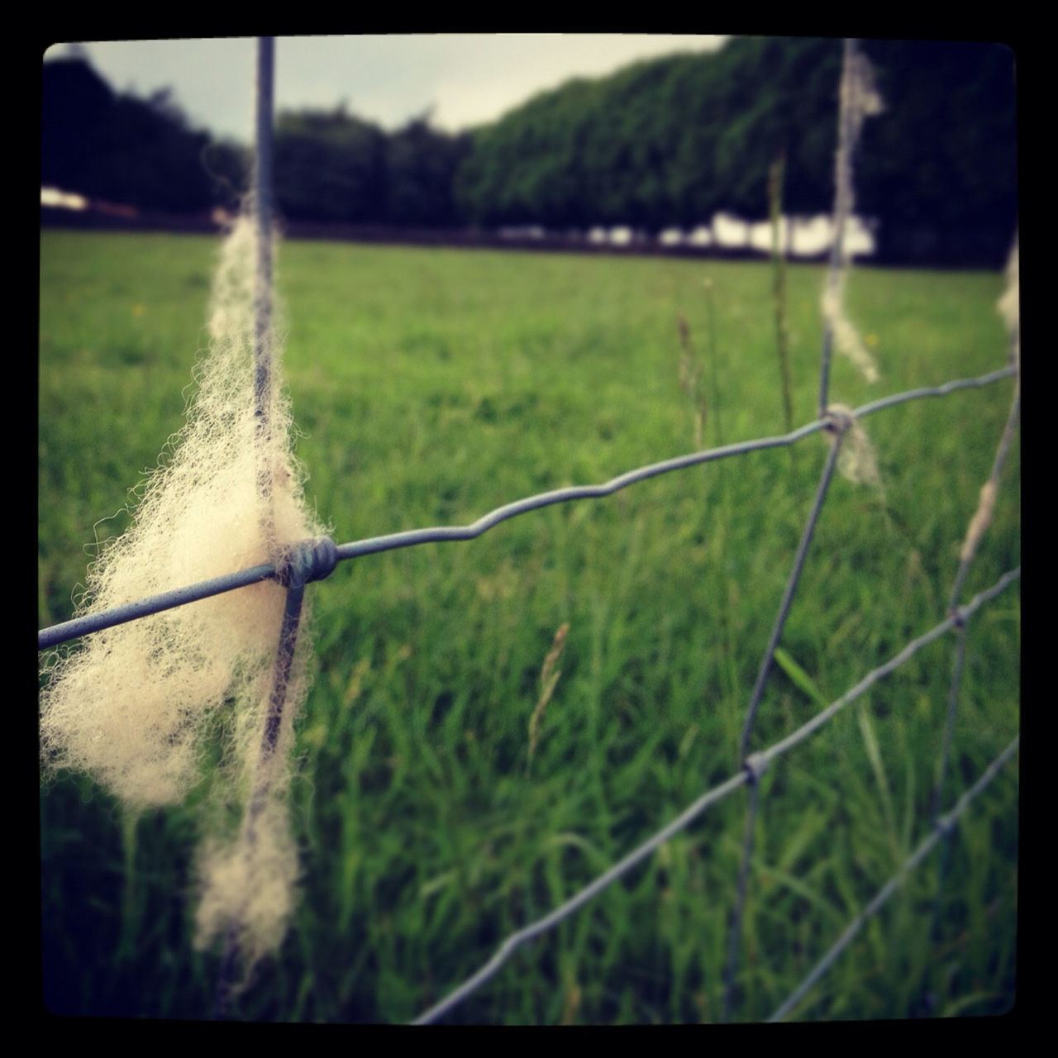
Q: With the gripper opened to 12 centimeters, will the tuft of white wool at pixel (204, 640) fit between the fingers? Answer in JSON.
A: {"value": true}
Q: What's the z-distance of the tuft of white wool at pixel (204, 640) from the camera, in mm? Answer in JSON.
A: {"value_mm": 233}
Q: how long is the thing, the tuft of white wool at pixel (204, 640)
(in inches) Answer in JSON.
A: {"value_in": 6.3}
